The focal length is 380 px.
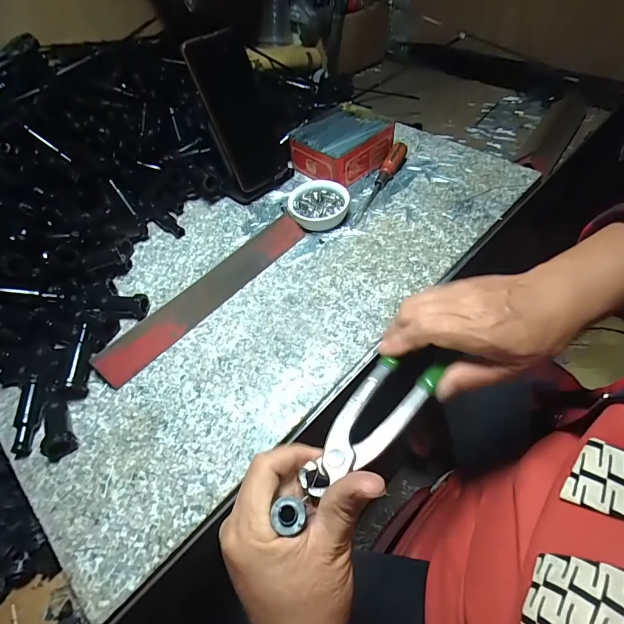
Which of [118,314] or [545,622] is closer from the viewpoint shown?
[545,622]

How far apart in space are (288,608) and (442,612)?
8.43 inches

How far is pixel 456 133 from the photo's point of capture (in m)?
0.623

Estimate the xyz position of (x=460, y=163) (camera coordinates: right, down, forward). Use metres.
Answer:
(0.204, -0.203, 0.524)

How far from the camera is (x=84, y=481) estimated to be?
307 millimetres

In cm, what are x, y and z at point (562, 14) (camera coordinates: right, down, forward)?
(40.5, -47.9, 61.7)

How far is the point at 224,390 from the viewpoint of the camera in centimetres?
34.6

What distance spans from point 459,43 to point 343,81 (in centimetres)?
21.3

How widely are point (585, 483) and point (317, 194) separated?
39.4 cm

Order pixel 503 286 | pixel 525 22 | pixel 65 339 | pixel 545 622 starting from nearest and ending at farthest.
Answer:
1. pixel 545 622
2. pixel 503 286
3. pixel 65 339
4. pixel 525 22

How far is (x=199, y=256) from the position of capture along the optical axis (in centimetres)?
46.0

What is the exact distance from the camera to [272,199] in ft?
1.686

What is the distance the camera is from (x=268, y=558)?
187mm

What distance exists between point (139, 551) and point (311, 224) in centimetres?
35.3

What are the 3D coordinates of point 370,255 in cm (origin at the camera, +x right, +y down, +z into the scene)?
(6.6, -6.5, 43.5)

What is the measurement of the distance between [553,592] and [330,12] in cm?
82.0

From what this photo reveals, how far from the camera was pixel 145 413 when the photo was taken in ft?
1.112

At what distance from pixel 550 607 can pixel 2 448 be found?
413mm

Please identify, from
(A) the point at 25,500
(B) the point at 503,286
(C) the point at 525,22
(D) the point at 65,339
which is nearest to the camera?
(B) the point at 503,286

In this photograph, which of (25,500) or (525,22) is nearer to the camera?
(25,500)

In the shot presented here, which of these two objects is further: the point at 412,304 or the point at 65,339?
the point at 65,339

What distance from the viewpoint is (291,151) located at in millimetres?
537

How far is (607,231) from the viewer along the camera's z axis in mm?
303
